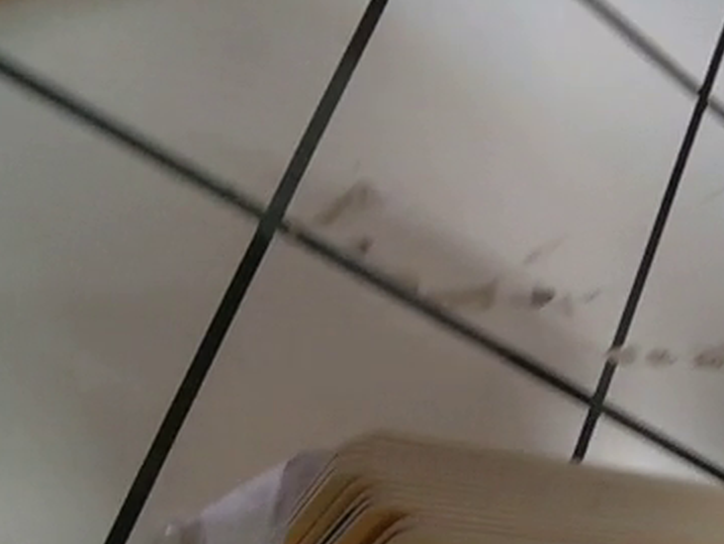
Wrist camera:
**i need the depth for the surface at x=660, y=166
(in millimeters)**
224mm

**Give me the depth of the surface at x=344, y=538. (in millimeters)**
106mm

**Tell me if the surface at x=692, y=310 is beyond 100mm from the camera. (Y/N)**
Y

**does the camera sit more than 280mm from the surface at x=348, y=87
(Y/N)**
N

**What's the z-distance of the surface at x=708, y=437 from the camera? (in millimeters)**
223mm

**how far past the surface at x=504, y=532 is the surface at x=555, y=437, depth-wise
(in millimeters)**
94mm

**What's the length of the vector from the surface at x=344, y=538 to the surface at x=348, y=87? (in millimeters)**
112mm

